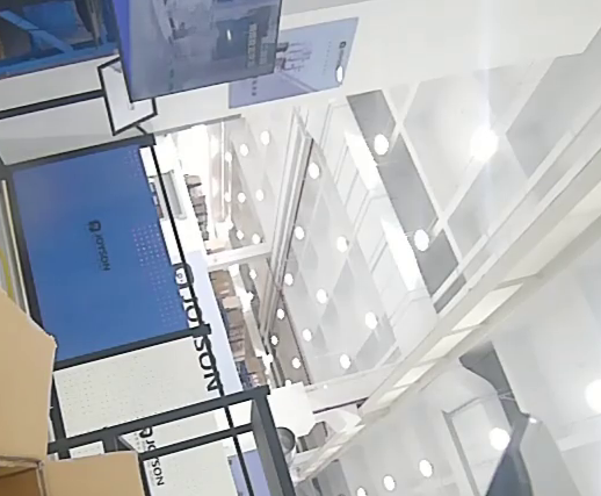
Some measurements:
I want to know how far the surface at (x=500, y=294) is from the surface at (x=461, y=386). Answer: 1.14m
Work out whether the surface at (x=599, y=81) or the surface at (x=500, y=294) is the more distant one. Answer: The surface at (x=500, y=294)
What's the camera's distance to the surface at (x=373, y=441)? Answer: 6.81m
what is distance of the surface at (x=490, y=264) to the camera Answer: 5.59m
